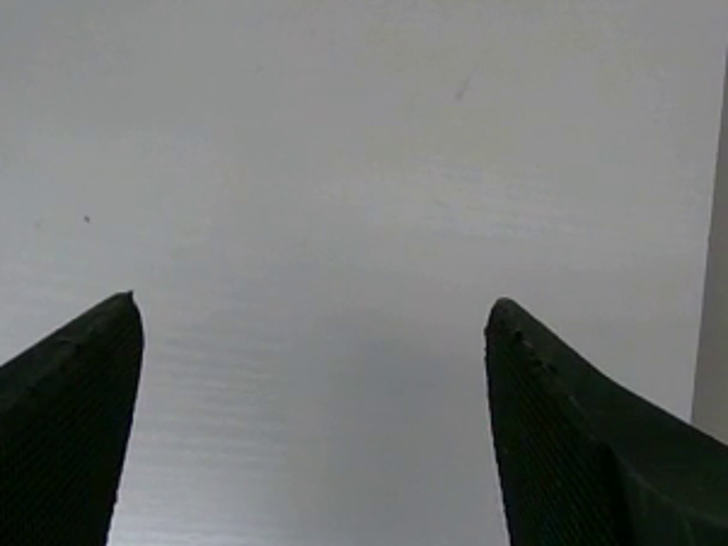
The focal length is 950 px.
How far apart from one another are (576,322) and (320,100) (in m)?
0.132

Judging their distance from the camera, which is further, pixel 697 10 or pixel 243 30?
pixel 697 10

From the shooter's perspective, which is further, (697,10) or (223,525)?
(697,10)

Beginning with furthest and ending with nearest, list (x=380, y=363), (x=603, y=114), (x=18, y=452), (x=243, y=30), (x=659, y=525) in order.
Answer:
1. (x=603, y=114)
2. (x=380, y=363)
3. (x=243, y=30)
4. (x=18, y=452)
5. (x=659, y=525)

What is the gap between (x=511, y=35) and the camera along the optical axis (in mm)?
343

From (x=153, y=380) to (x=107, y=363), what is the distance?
0.177 m

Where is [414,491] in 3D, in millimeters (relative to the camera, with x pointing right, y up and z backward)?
(18, -77, -343)

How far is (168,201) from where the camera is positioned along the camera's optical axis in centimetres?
29.9

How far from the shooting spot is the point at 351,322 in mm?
328

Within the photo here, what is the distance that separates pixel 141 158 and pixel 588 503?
0.234m

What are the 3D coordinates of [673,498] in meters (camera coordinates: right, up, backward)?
(0.024, -0.017, -0.074)

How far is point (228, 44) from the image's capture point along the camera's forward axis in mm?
302

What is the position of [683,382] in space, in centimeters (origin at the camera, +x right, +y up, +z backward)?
(12.8, -4.4, -38.7)

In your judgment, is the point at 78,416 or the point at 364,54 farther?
the point at 364,54

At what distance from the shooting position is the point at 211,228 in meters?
0.305

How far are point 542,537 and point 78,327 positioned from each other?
0.066 metres

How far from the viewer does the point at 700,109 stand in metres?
0.379

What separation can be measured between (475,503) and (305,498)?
6.6 cm

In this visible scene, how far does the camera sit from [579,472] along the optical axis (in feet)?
0.295

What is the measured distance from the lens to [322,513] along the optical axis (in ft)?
1.081

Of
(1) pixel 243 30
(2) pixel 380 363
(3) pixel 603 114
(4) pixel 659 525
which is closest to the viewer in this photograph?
(4) pixel 659 525

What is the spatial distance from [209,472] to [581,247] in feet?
0.526

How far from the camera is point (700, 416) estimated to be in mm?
396
